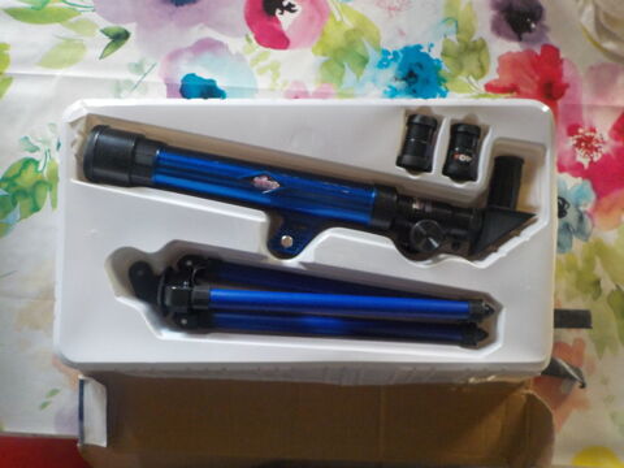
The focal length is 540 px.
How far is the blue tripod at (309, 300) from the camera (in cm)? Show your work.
Edge pixels: (132, 289), (491, 309)
True size ≈ 33.2 cm
Size in the image = √((491 − 132)² + (309 − 289)²) = 360 px
Distance from the camera = focal length × true size ÷ size in the image = 540 × 33.2 ÷ 360 = 49.8 cm
